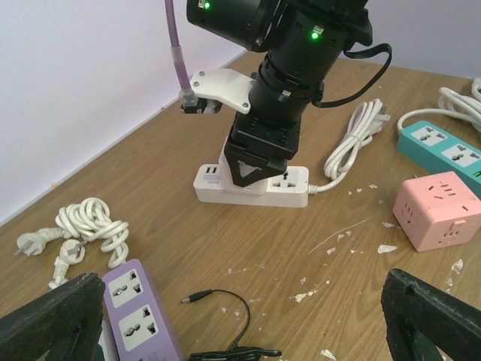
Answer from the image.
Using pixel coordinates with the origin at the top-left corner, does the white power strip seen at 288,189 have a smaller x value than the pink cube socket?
yes
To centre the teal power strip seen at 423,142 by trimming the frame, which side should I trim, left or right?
left
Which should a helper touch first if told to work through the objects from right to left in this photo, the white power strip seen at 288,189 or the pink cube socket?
the pink cube socket
